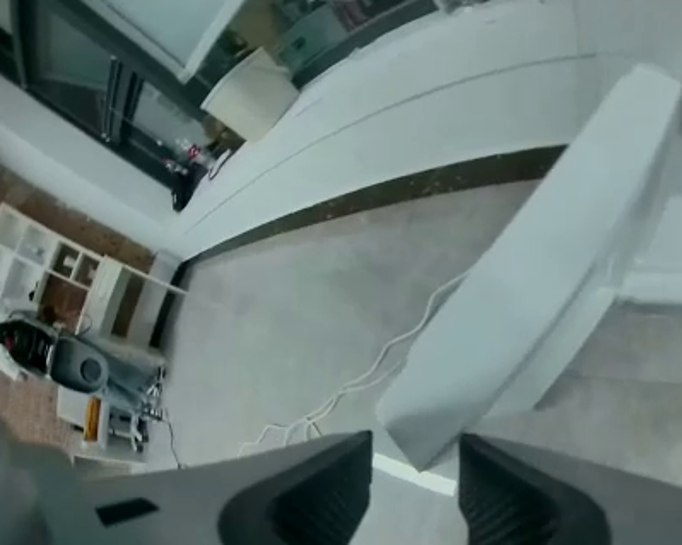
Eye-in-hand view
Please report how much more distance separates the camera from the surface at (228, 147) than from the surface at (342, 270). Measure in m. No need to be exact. 0.23
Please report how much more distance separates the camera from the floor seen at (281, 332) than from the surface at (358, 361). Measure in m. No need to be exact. 0.28
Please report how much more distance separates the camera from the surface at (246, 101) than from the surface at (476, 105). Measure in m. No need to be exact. 0.27
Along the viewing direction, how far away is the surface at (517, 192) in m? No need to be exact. 0.50
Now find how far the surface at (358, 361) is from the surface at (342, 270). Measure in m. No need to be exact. 0.30
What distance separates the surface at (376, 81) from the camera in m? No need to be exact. 0.46
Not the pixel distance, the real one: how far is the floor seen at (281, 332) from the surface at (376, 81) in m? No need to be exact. 0.77
